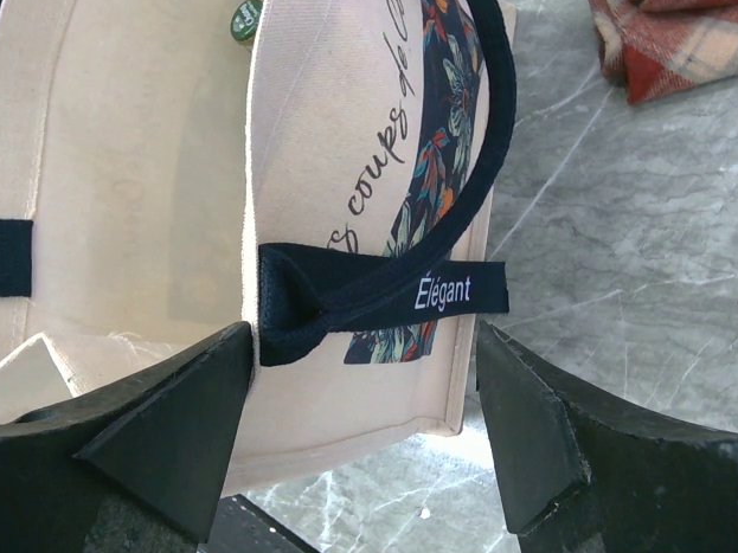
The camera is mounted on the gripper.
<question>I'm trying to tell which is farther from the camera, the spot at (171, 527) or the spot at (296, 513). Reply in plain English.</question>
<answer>It's the spot at (296, 513).</answer>
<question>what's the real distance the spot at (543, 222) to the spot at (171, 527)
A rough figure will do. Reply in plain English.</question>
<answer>303 mm</answer>
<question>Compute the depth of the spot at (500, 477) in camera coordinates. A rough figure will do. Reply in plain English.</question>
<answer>That's 117 mm.</answer>
